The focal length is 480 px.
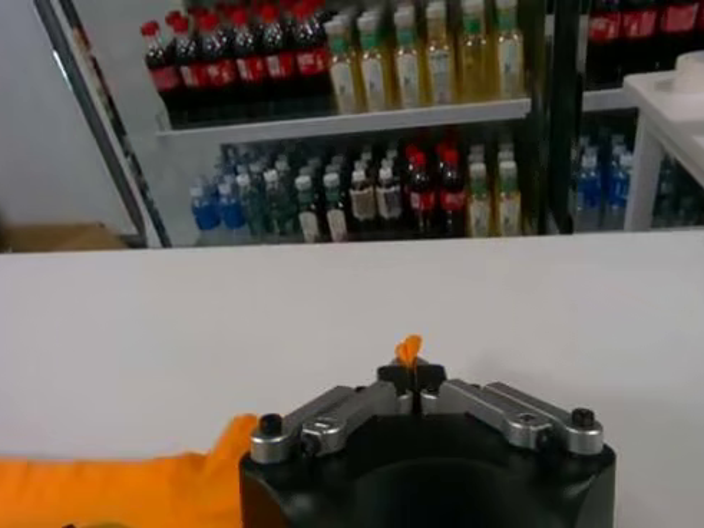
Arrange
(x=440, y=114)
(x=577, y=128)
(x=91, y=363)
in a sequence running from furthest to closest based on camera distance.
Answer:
(x=440, y=114) → (x=577, y=128) → (x=91, y=363)

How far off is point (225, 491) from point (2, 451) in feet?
0.493

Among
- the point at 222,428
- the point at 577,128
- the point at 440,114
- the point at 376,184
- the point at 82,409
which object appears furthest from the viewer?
the point at 376,184

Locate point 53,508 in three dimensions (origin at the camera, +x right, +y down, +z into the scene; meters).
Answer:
(-0.147, 0.121, 0.249)

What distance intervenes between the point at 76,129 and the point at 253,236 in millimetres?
1103

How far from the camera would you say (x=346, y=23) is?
1.021 m

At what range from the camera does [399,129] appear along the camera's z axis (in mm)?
1277

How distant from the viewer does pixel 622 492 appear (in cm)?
19.5

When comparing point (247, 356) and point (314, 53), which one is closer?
point (247, 356)

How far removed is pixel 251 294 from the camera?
38.4 centimetres

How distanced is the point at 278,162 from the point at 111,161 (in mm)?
1042

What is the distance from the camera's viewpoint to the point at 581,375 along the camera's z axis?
0.254m

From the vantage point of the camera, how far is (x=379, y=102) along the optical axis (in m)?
1.055

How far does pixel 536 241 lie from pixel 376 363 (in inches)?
7.02

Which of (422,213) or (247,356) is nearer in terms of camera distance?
(247,356)

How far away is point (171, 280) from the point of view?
42.7 cm

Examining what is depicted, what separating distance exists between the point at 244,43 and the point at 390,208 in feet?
1.592

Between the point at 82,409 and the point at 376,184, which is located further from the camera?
the point at 376,184

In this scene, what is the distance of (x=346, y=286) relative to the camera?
0.370 metres

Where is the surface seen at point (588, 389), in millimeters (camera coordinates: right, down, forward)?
(129, 68, 245)

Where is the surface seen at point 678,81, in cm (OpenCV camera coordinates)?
(49.7, -27.9, 67.4)

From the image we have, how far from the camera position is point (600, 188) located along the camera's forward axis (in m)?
1.049

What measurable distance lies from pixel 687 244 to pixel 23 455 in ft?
1.505
